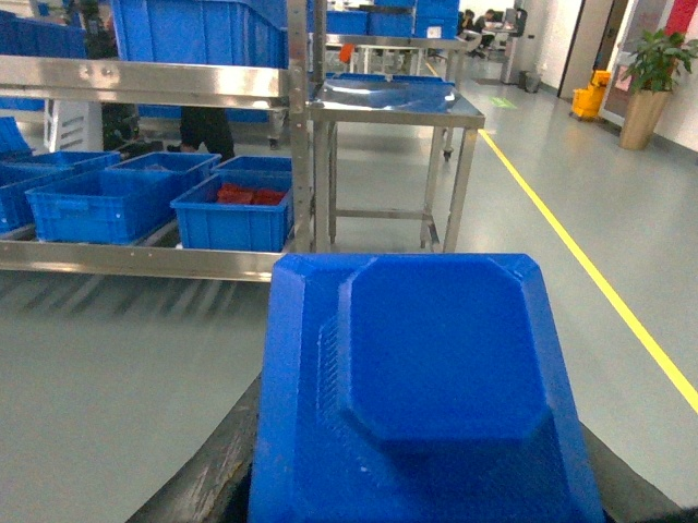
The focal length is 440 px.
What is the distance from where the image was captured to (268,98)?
1.172m

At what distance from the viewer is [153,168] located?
6.589 ft

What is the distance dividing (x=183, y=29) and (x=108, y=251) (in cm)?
73.1

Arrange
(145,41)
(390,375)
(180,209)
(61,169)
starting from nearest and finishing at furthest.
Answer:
(390,375) < (145,41) < (180,209) < (61,169)

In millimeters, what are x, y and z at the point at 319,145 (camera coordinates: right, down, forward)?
(-133, -415, 1435)

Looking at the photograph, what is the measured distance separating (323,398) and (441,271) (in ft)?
0.084

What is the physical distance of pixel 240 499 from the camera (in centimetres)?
6.1

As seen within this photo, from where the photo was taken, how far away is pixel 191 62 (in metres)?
1.129

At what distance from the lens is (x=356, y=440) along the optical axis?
0.200ft

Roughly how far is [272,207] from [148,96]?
0.445 metres

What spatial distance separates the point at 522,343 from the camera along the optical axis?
6.4 centimetres

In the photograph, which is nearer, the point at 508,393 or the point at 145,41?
the point at 508,393

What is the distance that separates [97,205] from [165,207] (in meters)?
0.311

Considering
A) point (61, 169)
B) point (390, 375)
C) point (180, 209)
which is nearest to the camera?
point (390, 375)

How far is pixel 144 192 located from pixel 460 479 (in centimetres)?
170.1

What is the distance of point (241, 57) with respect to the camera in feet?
3.701

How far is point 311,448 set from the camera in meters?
0.061

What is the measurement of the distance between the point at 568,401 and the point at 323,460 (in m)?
0.039

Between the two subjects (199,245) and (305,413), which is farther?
(199,245)

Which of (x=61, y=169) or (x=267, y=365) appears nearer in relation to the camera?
(x=267, y=365)

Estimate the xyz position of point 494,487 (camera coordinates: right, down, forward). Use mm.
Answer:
(19, 31, 63)

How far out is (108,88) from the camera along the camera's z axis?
1.143 meters

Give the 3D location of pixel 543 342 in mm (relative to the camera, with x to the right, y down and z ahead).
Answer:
(27, 10, 65)
